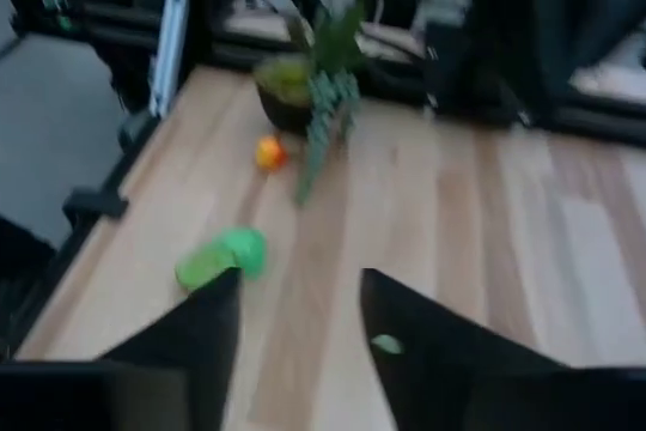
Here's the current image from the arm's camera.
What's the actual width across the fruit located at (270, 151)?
3.2 centimeters
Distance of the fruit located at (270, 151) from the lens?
40.7 centimeters
